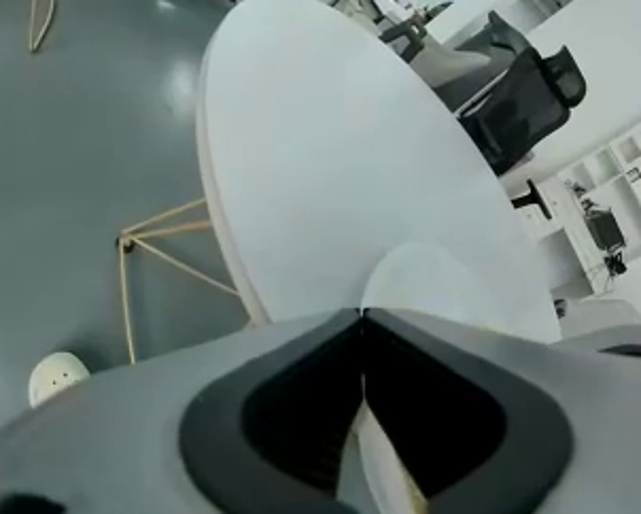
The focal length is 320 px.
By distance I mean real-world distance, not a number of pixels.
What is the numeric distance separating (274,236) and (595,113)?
3371 mm

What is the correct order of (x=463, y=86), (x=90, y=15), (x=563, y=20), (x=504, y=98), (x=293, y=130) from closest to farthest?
1. (x=293, y=130)
2. (x=90, y=15)
3. (x=504, y=98)
4. (x=463, y=86)
5. (x=563, y=20)

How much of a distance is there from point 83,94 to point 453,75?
1284 mm

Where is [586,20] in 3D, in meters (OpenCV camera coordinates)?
(2.558, -2.058, 1.842)

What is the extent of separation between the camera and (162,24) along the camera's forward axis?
36.60 inches

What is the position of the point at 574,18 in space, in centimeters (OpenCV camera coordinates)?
(246.4, -211.8, 191.0)

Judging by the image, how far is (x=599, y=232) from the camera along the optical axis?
2.165 meters

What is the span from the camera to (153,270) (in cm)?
74.0

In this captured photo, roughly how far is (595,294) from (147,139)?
3269 mm

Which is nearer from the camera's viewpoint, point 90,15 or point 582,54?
point 90,15

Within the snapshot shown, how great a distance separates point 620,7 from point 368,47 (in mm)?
3582

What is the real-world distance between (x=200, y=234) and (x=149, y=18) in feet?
2.768

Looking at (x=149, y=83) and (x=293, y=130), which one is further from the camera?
(x=149, y=83)

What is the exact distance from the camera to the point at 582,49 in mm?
1969

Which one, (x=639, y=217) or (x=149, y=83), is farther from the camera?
(x=639, y=217)

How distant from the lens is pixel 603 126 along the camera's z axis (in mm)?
2061

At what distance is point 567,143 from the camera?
2306mm

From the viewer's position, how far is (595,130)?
2120 millimetres

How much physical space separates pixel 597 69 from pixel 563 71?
180.5 centimetres

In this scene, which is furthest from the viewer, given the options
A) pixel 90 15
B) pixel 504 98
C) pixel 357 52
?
pixel 504 98

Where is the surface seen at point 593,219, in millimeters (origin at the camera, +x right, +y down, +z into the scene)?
(2286, -161, 2185)

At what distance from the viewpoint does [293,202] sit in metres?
0.146

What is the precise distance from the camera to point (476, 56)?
1.052 meters
